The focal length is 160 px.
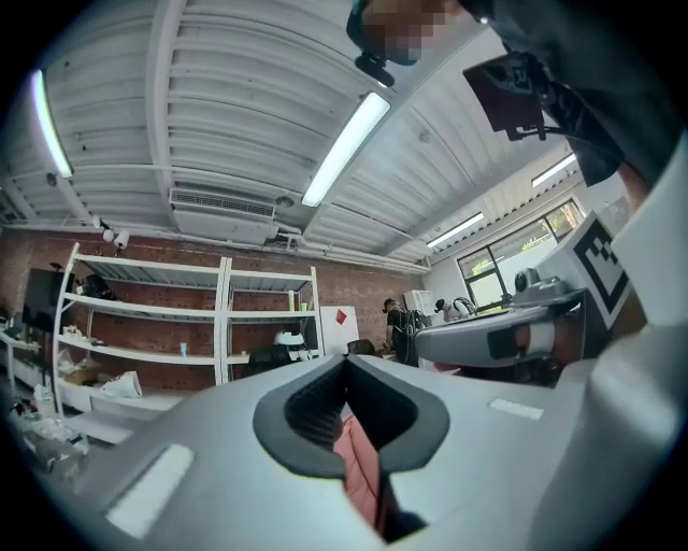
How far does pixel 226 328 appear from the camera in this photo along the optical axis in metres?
1.223

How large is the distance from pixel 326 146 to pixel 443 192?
1865 millimetres

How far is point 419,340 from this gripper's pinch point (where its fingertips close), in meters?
0.053

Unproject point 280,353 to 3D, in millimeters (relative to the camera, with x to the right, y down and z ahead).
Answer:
(-510, 616, 1162)

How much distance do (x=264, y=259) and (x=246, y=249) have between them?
1.070ft

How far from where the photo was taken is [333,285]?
9.486 ft

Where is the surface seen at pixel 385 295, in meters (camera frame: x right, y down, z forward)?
(0.905, 0.443, 3.542)

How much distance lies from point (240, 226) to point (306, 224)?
1.010 m

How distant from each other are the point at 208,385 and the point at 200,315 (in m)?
0.952

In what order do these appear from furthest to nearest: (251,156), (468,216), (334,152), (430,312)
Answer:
(430,312), (468,216), (251,156), (334,152)

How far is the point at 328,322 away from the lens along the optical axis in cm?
187.1

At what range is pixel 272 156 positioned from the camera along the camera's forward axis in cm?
138.1

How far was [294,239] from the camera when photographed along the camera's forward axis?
2.400 metres

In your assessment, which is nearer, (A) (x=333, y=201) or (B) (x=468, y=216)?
(A) (x=333, y=201)

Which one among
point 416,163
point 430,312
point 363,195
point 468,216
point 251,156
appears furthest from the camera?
point 430,312

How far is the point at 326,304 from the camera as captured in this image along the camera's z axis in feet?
8.757

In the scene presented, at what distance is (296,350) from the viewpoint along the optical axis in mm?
1532

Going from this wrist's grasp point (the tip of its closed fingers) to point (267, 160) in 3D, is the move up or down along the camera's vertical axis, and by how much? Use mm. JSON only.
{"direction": "up", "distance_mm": 1263}

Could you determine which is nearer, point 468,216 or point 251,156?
point 251,156

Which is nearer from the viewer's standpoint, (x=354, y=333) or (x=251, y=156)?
(x=251, y=156)

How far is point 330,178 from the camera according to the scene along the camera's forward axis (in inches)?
53.97

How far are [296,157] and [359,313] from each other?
259.3 centimetres

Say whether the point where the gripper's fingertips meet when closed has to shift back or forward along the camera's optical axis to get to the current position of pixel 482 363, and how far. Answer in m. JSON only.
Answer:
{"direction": "back", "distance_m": 0.029}

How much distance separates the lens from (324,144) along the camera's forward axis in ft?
4.492

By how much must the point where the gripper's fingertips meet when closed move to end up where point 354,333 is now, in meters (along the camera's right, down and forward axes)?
(0.113, 0.684, 1.900)

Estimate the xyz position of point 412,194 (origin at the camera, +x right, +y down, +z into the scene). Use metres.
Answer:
(1.000, -1.207, 2.165)

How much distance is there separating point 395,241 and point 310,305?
2.354 metres
